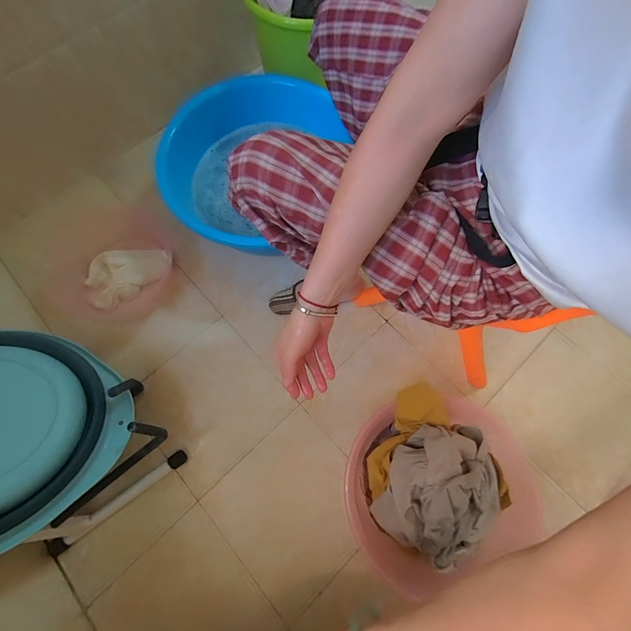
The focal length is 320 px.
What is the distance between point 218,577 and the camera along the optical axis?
2.118 feet

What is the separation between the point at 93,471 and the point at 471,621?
1.863ft

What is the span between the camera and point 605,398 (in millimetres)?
738

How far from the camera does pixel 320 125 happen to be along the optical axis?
92.8 centimetres

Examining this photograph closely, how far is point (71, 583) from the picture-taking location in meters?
0.641

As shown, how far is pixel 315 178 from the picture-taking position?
0.386 metres

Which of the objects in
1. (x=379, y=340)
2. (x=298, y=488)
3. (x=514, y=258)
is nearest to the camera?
(x=514, y=258)

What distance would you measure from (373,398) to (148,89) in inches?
41.81

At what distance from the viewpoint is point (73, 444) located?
535 mm

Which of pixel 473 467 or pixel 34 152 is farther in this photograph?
pixel 34 152

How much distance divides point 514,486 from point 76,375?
3.003 ft

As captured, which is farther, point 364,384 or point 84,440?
point 364,384

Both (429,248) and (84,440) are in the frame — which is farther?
(84,440)

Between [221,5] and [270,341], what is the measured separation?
35.56 inches

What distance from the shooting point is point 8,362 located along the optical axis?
54.9 centimetres

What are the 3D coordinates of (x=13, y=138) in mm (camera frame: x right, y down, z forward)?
(-728, -427, 766)

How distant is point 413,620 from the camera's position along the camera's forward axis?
32.2 cm

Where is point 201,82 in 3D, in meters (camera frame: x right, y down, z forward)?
(-0.361, -0.738, 1.005)

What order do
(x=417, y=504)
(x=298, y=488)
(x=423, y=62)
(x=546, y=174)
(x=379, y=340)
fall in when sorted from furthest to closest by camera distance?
(x=379, y=340)
(x=298, y=488)
(x=417, y=504)
(x=423, y=62)
(x=546, y=174)

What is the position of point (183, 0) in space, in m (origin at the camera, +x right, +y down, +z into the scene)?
(-0.328, -0.782, 0.790)

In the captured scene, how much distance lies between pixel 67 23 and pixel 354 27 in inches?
25.47

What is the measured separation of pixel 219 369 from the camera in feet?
2.585

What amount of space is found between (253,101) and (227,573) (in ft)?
3.642
